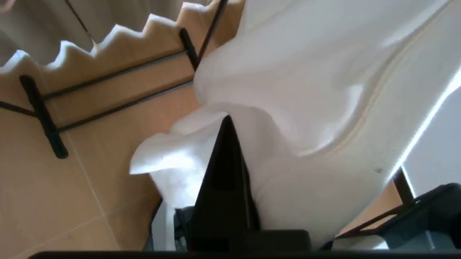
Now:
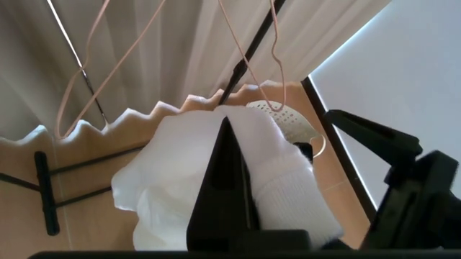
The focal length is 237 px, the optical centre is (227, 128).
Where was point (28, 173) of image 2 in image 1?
[17, 98]
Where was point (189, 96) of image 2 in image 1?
[184, 4]
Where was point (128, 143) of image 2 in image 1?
[122, 63]
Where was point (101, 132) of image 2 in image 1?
[89, 53]
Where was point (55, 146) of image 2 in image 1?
[41, 68]
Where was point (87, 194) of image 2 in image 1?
[88, 119]
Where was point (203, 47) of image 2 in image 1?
out of view
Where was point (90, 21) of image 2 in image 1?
out of view
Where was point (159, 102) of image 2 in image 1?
[151, 15]
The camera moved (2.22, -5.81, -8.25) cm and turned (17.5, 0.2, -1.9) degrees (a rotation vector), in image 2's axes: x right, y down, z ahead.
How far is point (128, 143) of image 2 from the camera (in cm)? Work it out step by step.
Same point in image 1: (122, 63)
Lens distortion: small
With the camera's turn undone = (122, 63) rotated by (-17.5, -0.2, 1.9) degrees = (126, 134)
Parallax in y = 134 - 143 = -9 px, too small to triangulate
Depth by eye: about 132.6 cm
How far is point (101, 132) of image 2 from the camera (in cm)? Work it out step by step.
Same point in image 1: (89, 53)
Lens distortion: small
With the camera's turn undone = (89, 53) rotated by (-17.5, -0.2, 1.9) degrees = (96, 123)
Parallax in y = 123 - 132 = -9 px, too small to triangulate
Depth by eye: about 130.4 cm
